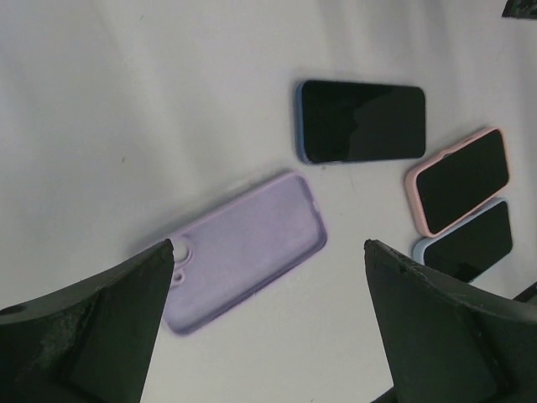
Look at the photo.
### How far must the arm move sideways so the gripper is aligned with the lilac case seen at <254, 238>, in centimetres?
Left 1.1 centimetres

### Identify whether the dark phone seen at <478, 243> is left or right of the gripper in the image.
Right

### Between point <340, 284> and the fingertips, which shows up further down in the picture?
Point <340, 284>

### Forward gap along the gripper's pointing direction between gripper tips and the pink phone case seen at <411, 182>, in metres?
Around 0.140 metres

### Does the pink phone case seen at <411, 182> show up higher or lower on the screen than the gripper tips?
Higher

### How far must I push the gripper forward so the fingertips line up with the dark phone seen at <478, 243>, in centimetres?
Around 11.6 centimetres

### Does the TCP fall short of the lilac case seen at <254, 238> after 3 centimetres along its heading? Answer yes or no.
Yes

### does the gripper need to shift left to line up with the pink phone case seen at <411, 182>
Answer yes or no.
No

